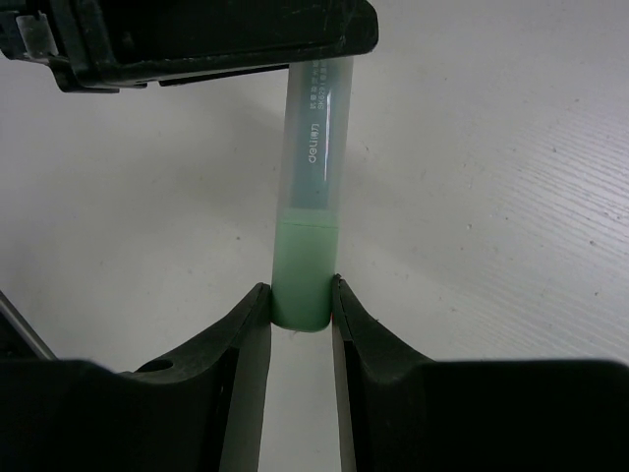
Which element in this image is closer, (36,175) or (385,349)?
(385,349)

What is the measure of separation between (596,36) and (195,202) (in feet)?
0.975

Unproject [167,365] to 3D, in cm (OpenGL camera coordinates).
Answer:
(-2.8, -2.4, -7.2)

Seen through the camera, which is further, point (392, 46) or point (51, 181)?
point (51, 181)

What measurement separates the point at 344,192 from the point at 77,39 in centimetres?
20.0

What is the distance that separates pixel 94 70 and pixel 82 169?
361 mm

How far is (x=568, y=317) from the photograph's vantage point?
213mm

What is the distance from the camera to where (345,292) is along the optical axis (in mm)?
127

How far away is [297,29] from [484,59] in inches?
7.06

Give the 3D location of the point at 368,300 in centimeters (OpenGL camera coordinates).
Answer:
(3.5, -4.1, -26.2)

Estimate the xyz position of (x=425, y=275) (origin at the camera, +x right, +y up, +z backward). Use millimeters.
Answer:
(69, -23, -247)

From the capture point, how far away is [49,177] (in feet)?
1.380

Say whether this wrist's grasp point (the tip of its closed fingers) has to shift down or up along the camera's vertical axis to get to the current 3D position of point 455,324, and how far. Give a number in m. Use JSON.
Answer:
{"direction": "down", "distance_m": 0.033}

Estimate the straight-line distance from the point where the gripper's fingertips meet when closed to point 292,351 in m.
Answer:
0.148

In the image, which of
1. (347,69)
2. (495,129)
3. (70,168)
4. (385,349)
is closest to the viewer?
(385,349)

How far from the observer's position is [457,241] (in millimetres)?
240

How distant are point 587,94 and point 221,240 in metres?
0.264

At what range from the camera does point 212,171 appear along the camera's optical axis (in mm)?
326

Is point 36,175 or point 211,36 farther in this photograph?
point 36,175

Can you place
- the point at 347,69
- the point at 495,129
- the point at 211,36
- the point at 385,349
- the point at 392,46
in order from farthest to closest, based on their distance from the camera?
the point at 392,46
the point at 495,129
the point at 347,69
the point at 211,36
the point at 385,349

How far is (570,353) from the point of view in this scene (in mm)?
211

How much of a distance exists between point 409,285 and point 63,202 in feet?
1.212

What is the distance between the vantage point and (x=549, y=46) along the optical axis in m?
0.226

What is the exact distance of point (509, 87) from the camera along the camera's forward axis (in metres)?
0.234

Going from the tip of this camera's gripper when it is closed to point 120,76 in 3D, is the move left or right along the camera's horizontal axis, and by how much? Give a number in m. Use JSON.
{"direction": "left", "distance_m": 0.044}

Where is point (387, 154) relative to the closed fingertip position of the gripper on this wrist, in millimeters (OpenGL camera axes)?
(54, 76, -114)

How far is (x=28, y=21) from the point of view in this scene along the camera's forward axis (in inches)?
3.50
